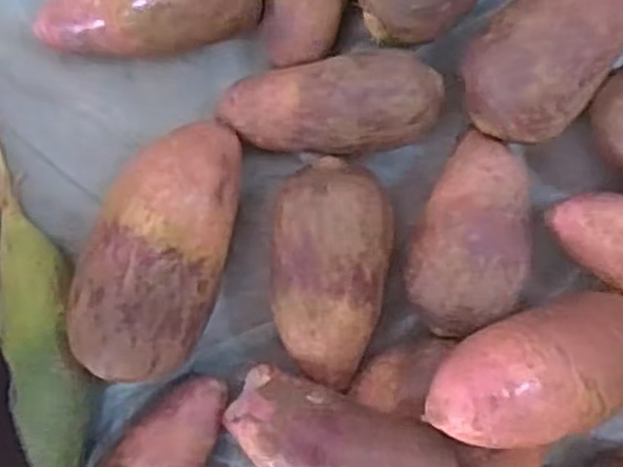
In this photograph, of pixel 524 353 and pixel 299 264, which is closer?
pixel 524 353

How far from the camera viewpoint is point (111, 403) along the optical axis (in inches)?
20.00

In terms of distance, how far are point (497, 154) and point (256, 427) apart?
0.217 m

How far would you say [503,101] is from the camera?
1.345 feet

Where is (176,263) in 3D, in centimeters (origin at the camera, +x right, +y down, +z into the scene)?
(-7.8, 1.7, 41.8)

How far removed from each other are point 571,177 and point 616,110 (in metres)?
0.074

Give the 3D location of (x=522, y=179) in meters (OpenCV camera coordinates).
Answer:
(0.127, -0.033, 0.430)

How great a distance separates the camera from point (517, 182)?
428 mm

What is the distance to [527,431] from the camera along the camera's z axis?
14.87 inches

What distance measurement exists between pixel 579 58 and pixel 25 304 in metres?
0.366

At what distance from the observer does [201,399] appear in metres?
0.466

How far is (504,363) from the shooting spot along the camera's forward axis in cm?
38.3

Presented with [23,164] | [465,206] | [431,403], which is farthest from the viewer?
[23,164]

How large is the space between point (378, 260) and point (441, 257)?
0.038m

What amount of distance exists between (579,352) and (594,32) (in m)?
0.179

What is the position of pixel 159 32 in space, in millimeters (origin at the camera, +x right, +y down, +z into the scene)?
(-89, -119, 420)

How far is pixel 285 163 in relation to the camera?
481 millimetres

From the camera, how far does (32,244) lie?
0.464 meters

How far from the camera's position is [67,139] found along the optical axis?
49.1 cm

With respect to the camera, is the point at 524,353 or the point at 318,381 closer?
the point at 524,353

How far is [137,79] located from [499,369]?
29.5 cm

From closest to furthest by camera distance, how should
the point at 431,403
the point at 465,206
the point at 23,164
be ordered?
1. the point at 431,403
2. the point at 465,206
3. the point at 23,164

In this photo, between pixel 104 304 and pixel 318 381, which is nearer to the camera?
pixel 104 304
